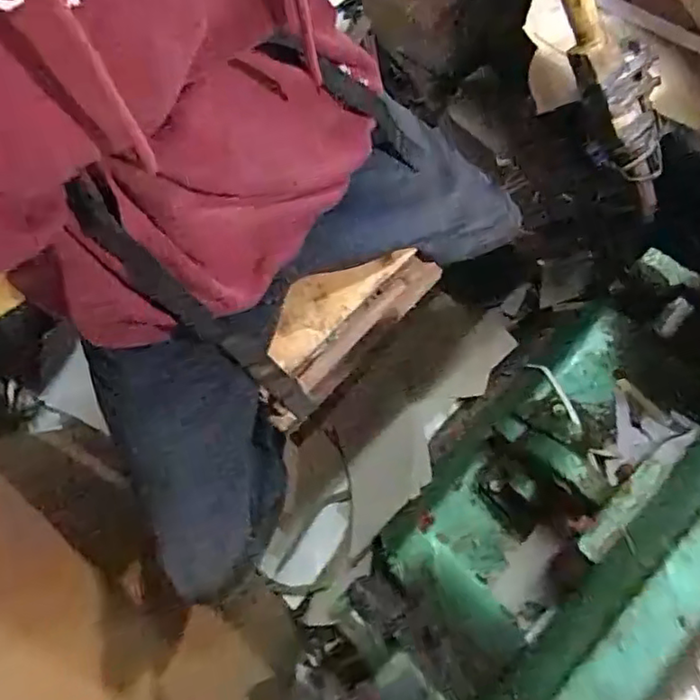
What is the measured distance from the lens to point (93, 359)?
1.972 feet

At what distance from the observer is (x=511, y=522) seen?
0.88 meters

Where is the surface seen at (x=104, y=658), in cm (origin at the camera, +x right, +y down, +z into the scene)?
(-26.2, 33.1, 74.3)

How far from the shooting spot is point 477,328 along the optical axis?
121.4cm

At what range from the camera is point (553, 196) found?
118.3cm

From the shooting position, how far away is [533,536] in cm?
86.8

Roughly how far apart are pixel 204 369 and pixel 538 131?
3.015ft

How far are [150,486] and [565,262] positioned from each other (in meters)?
0.88

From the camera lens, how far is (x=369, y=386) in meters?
1.26

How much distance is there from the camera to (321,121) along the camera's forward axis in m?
0.48

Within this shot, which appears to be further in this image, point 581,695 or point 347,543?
point 347,543

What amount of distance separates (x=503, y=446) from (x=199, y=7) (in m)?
0.68

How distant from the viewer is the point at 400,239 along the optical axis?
0.64m

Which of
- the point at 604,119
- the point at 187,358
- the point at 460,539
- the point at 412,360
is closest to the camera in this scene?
the point at 187,358

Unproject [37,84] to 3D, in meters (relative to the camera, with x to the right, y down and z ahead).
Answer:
(-0.125, -0.109, 0.255)

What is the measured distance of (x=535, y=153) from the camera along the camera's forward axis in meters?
1.20

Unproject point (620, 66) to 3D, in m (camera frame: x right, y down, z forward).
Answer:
(0.303, -0.317, 0.635)

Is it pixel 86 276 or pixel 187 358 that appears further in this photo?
pixel 187 358

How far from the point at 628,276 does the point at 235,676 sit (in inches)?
31.30

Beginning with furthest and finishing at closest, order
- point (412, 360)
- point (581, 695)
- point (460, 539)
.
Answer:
point (412, 360), point (460, 539), point (581, 695)

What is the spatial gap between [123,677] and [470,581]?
0.44m

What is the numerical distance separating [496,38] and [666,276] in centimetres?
66.6
